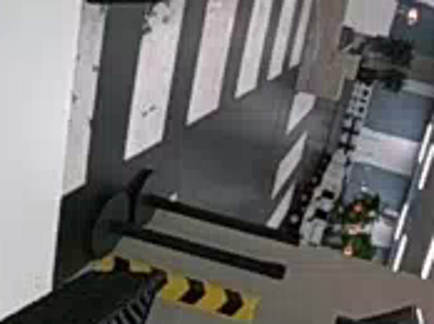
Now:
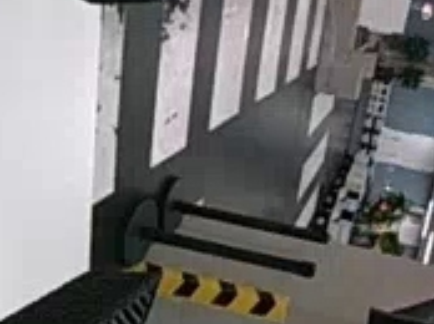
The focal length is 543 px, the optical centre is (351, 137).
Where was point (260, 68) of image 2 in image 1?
[242, 65]
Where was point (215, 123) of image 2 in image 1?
[193, 118]
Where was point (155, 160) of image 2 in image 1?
[130, 153]
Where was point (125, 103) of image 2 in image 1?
[102, 94]
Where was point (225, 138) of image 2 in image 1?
[203, 133]
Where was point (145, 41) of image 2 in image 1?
[126, 32]
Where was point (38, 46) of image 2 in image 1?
[12, 54]
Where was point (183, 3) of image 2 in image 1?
out of view
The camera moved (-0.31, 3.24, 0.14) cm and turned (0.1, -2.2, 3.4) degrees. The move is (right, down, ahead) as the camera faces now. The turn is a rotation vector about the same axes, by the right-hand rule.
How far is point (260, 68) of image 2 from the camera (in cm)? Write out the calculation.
In image 1: (242, 65)
Lens distortion: small
Corrected for the turn = (242, 65) rotated by (-0.1, 2.2, -3.4) degrees = (260, 72)
Shift in y = 72 - 68 = 4 px, too small to triangulate
Estimated depth: about 421.0 cm
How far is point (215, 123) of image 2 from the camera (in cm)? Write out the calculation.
In image 1: (193, 118)
Lens distortion: small
Corrected for the turn = (193, 118) rotated by (-0.1, 2.2, -3.4) degrees = (215, 128)
Shift in y = 128 - 123 = 5 px, too small to triangulate
Estimated depth: about 344.7 cm
